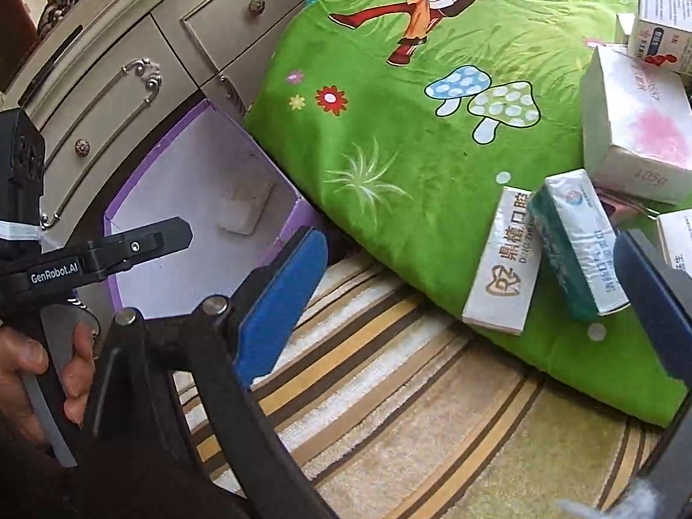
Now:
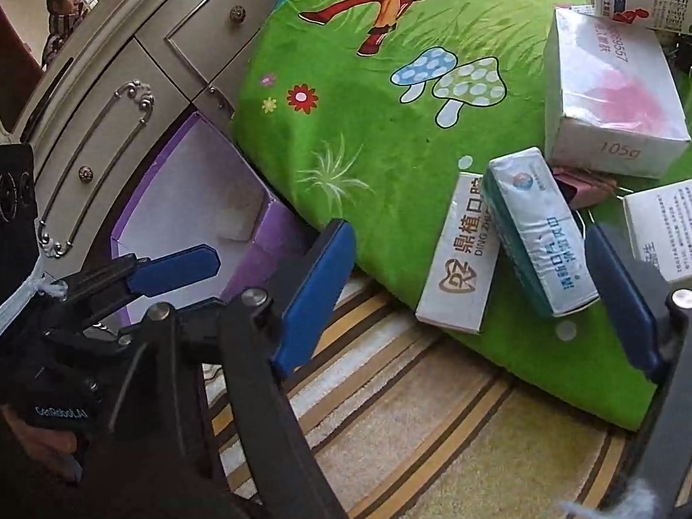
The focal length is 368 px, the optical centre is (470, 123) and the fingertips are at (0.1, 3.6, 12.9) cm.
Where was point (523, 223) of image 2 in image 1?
[575, 235]
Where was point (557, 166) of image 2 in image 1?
[597, 187]
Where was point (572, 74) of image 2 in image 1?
[616, 108]
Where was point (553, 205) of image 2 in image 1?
[598, 220]
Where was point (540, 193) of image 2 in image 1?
[588, 209]
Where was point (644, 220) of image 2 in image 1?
[674, 236]
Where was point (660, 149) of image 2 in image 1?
[683, 178]
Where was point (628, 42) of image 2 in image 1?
[659, 83]
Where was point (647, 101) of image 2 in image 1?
[676, 137]
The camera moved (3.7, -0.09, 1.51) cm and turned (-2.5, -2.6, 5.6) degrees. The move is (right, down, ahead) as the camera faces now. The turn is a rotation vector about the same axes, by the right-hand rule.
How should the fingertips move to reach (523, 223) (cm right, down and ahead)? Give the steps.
Match in image 1: (575, 235)
Lens distortion: small
Corrected for the turn = (575, 235) rotated by (2.5, 2.6, -5.6) degrees = (602, 208)
Shift in x = 602 - 523 = 79 px
Pixels from centre = 602 - 470 = 132 px
Depth = (focal length * move right - pixels from centre * move ahead) / shift = (368 * 3.7 - 132 * 1.51) / 79 = (1361.6 - 199.32) / 79 = 1162.28 / 79 = 14.7 cm
Right of the camera ~ 2.2 cm
Down from the camera ~ 4.2 cm
From the fingertips = (right, down, depth) - fingertips = (2.2, 4.2, 14.7) - (0.1, 3.6, 12.9) = (2.1, 0.6, 1.8) cm
Is that point where the fingertips would close? no
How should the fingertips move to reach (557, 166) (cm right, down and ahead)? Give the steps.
Match in image 1: (597, 187)
Lens distortion: too large to triangulate
Estimated depth ~ 17.0 cm
Right of the camera = (x - centre x) * depth / focal length = (557 - 470) * 17.0 / 368 = 4.0 cm
Down from the camera = (y - centre y) * depth / focal length = (166 - 123) * 17.0 / 368 = 2.0 cm
From the fingertips = (right, down, depth) - fingertips = (4.0, 2.0, 17.0) - (0.1, 3.6, 12.9) = (3.9, -1.6, 4.1) cm
Is that point where the fingertips would close? no
